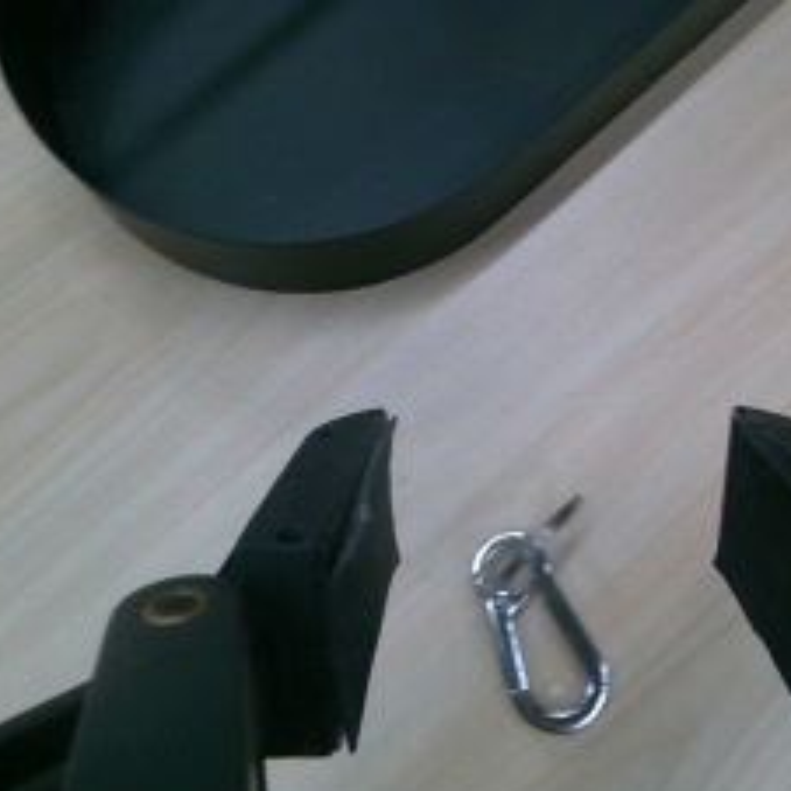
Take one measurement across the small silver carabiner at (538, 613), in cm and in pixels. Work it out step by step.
Actual span ≈ 4.7 cm
Opposite edges: (524, 532), (560, 731)
Span in the image = sqrt((560 - 524)^2 + (731 - 532)^2) = 202 px
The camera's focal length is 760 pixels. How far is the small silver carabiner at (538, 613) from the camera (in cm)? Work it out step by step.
Distance from the camera = focal length * actual span / span in the image = 760 * 4.7 / 202 = 17.7 cm
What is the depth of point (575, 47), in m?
0.219
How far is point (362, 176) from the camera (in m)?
0.209
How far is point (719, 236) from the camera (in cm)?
20.6
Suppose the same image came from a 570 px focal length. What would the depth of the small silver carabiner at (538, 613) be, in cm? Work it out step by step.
Distance from the camera = focal length * actual span / span in the image = 570 * 4.7 / 202 = 13.3 cm
